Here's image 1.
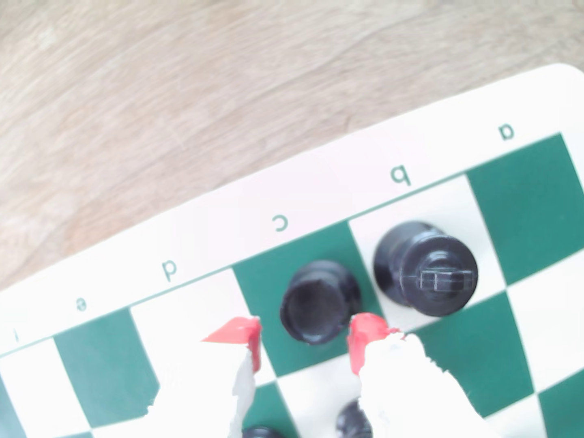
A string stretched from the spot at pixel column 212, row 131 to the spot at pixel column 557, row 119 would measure 11.3 centimeters.
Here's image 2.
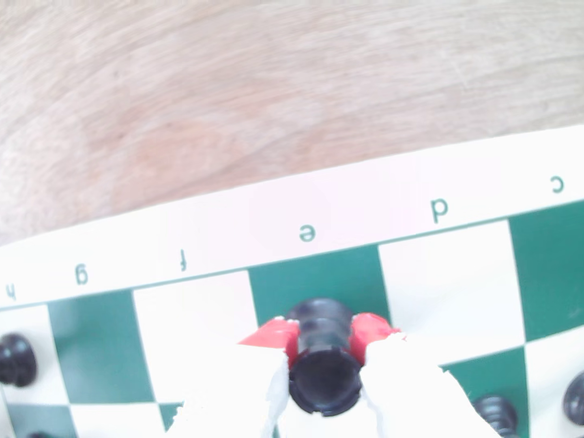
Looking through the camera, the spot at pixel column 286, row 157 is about 14.5 centimeters away.
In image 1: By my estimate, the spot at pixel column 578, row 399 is 13.4 centimeters from the camera.
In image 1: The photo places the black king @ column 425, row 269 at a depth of 9.3 centimeters.
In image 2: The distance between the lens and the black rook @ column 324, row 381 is 10.4 centimeters.
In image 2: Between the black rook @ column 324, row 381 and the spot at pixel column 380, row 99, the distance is 8.2 centimeters.
